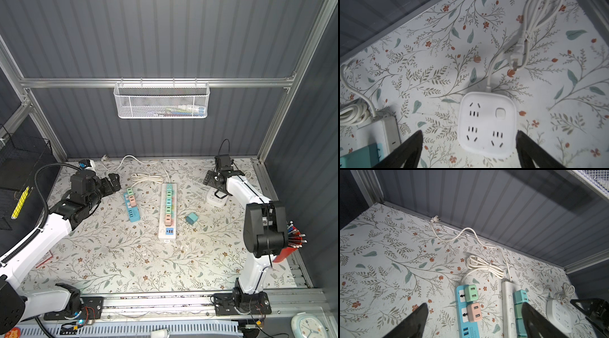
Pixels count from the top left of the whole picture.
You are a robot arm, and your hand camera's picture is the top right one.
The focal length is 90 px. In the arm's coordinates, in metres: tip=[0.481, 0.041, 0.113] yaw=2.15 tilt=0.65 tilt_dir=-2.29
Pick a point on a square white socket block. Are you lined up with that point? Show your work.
Square white socket block: pixel (487, 125)
Going straight down, the gripper lands at: (476, 119)
Gap right in the image ≈ 0.018 m
Gap up in the image ≈ -0.009 m
Image right, in the arm's axes = (cos(yaw), sin(yaw)) = (cos(2.15), sin(2.15)) = (-0.547, 0.837)
Image up, in the arm's axes = (-sin(yaw), cos(yaw)) = (-0.837, -0.547)
Move = gap right * image right + gap up * image up = 0.018 * (-0.547, 0.837) + (-0.009) * (-0.837, -0.547) = (-0.002, 0.020) m
Target = tip + move = (0.481, 0.041) + (-0.002, 0.020) = (0.479, 0.061) m
Distance to move = sqrt((-0.002)^2 + 0.020^2) = 0.02010 m
Lined up (within 0.02 m)? 0.02010 >= 0.02, so no
